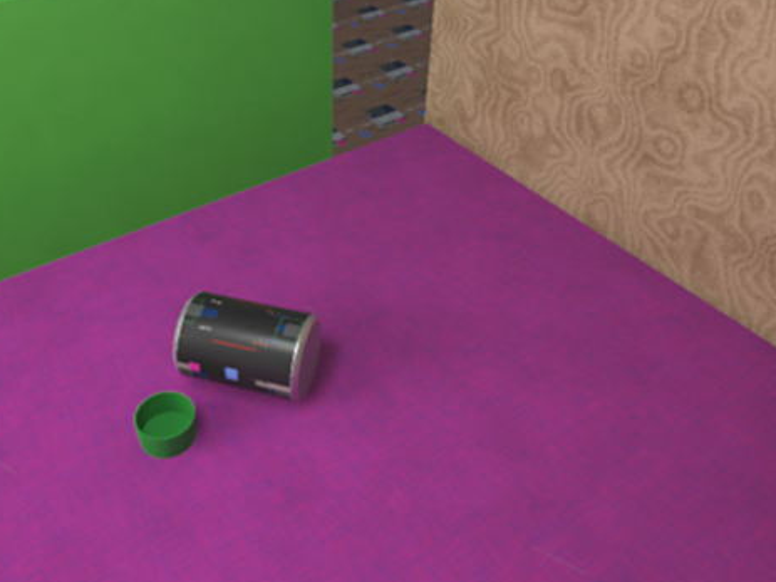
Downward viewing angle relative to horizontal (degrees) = 42
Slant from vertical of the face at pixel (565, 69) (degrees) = 0
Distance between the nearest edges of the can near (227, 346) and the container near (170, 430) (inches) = 0.8
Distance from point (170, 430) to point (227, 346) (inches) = 3.3
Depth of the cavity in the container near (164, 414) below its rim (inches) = 0.9
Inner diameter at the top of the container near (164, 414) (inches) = 1.8
